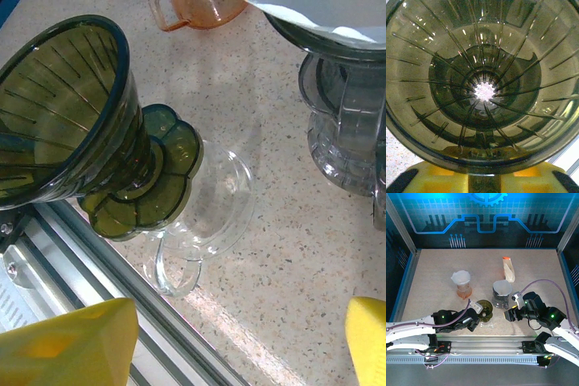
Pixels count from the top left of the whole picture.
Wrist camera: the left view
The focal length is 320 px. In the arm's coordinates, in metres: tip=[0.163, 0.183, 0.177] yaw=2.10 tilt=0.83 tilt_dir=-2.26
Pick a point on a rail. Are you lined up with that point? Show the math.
Rail: pixel (98, 265)
Going straight down, the gripper lands at: (316, 301)
Offset right in the picture ≈ -0.221 m
Offset up in the picture ≈ 0.034 m
Picture right, in the arm's axes = (cos(yaw), sin(yaw)) = (cos(2.10), sin(2.10)) = (-0.505, 0.863)
Picture up, in the arm's axes = (-sin(yaw), cos(yaw)) = (-0.863, -0.505)
Move = offset right * picture right + offset up * picture up = -0.221 * (-0.505, 0.863) + 0.034 * (-0.863, -0.505) = (0.082, -0.208) m
New position = tip + move = (0.163, 0.183) + (0.082, -0.208) = (0.245, -0.025) m
Length of the move = sqrt(0.082^2 + (-0.208)^2) = 0.224 m
Lined up (within 0.02 m)? 0.224 >= 0.02, so no
